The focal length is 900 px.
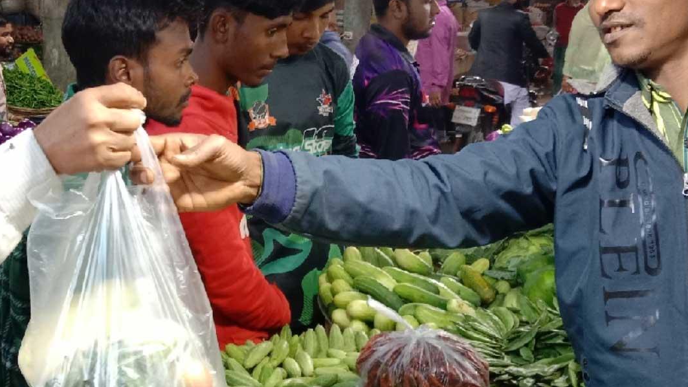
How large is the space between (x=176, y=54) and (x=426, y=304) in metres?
1.45

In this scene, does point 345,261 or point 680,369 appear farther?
point 345,261

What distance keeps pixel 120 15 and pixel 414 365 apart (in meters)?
1.28

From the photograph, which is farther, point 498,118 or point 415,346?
point 498,118

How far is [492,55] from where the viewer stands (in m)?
11.4

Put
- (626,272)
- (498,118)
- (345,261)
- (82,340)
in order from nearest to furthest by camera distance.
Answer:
(82,340) < (626,272) < (345,261) < (498,118)

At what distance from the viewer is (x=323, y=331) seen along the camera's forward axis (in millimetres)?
3190

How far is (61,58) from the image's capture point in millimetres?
9257

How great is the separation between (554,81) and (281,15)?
43.9 feet

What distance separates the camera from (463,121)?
1022cm

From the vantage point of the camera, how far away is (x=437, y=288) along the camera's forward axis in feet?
11.8

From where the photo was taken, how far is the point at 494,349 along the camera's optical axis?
3.04 metres

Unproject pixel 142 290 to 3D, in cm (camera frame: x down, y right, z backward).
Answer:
(18, -37, -163)

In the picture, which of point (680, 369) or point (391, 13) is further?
point (391, 13)

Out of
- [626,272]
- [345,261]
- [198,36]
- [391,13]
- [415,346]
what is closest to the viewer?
[626,272]

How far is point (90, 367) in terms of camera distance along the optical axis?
1.55 m

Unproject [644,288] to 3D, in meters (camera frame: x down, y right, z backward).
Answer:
(0.19, 0.59, -1.85)

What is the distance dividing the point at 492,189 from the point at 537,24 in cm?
1553

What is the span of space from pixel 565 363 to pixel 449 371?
1.89 feet

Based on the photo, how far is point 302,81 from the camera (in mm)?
3841

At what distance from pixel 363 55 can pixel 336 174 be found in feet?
11.1

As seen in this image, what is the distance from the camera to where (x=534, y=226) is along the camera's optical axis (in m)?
2.18

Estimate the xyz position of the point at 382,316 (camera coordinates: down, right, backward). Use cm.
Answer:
(44, 13, -324)
